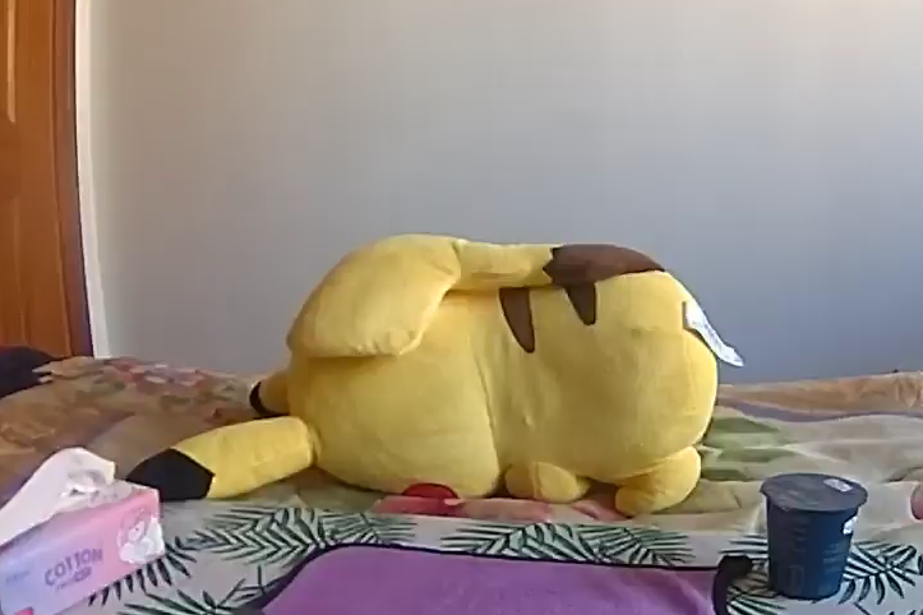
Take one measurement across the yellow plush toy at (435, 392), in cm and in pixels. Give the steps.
True span ≈ 21.4 cm
Endpoints: (433, 483), (441, 238)
Span in the image = √((441 − 433)² + (483 − 238)²) = 245 px
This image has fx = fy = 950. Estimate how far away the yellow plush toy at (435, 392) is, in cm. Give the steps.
Distance = focal length × true span ÷ span in the image = 950 × 21.4 ÷ 245 = 83.0 cm
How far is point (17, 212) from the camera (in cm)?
167.6
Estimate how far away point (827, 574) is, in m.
0.579
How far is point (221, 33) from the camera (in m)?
1.788
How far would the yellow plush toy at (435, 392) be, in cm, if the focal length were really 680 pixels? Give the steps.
Distance = focal length × true span ÷ span in the image = 680 × 21.4 ÷ 245 = 59.4 cm
